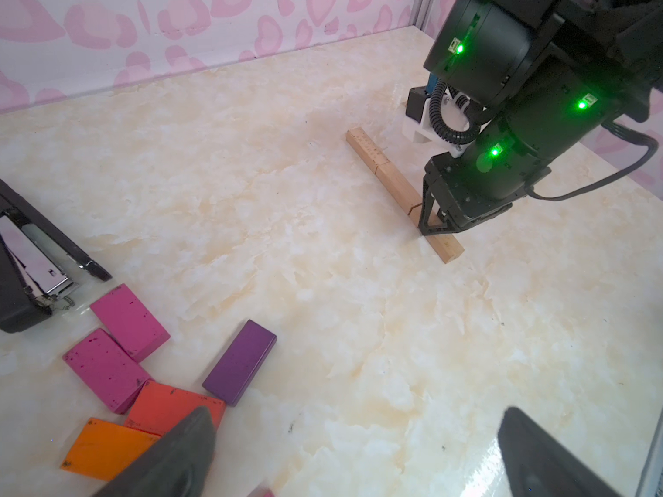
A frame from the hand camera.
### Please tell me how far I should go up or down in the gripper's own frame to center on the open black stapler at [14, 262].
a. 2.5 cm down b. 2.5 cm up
a

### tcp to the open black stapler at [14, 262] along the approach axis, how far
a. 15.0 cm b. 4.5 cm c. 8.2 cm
a

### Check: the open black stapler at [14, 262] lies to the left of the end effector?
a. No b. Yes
b

